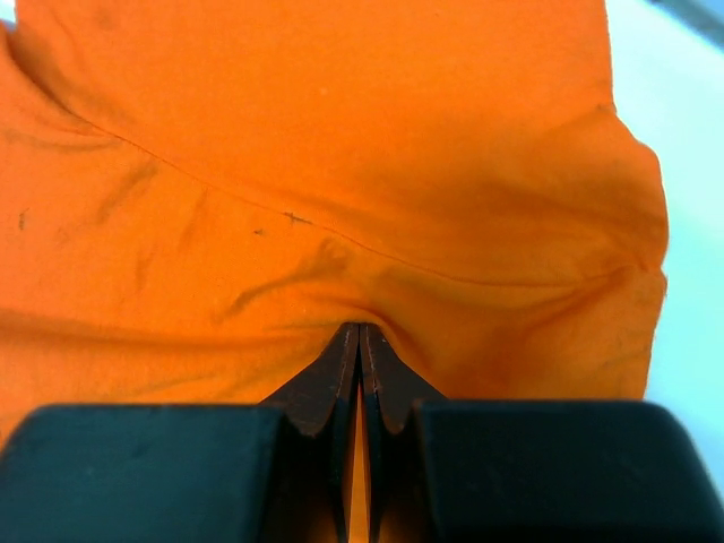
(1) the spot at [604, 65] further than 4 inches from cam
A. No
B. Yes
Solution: B
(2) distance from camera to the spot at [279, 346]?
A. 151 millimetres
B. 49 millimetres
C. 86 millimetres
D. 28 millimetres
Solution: A
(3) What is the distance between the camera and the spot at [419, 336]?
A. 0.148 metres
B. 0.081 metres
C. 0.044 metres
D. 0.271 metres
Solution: A
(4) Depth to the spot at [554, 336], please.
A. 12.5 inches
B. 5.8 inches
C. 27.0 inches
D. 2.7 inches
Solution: B
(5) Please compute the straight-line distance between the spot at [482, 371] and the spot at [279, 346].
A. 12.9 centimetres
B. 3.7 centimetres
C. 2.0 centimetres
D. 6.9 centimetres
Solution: D
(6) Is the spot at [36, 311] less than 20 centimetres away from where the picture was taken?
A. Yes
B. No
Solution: A
